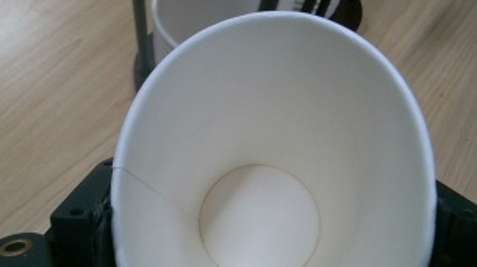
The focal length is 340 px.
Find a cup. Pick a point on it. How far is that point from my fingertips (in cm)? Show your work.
Where the fingertips would meet: at (247, 177), depth ≈ 11.2 cm
Cup: at (272, 195), depth ≈ 13.9 cm
Forward = object depth - fingertip depth = 13.9 - 11.2 = 2.7 cm
Right of the fingertips ≈ 1.3 cm
Down from the fingertips ≈ 0.8 cm
Straight-line distance = sqrt(forward^2 + right^2 + down^2) = sqrt(2.7^2 + 1.3^2 + 0.8^2) = 3.1 cm
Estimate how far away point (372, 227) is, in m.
0.086
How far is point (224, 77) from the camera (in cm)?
9.1
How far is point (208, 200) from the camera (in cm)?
14.5
